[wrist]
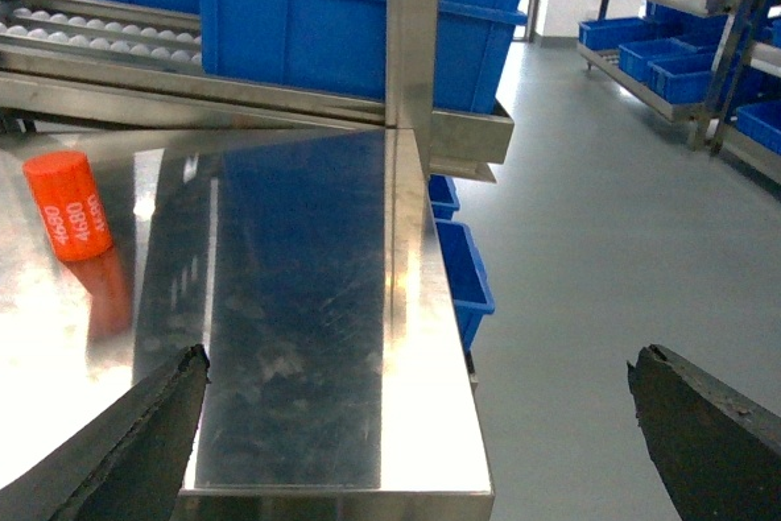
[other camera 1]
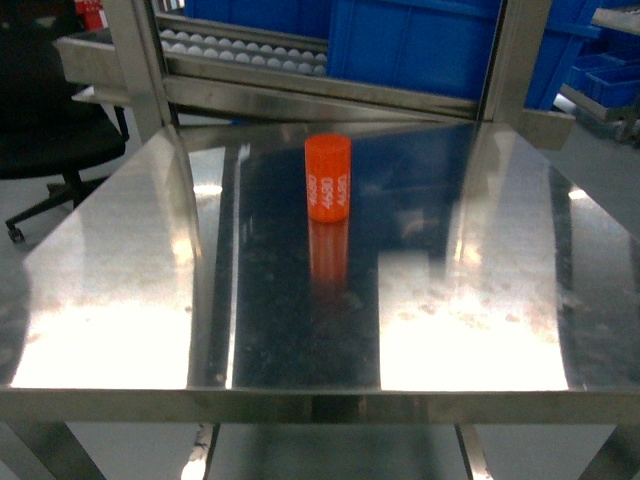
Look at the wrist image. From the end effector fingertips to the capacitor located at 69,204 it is 41.4 cm.
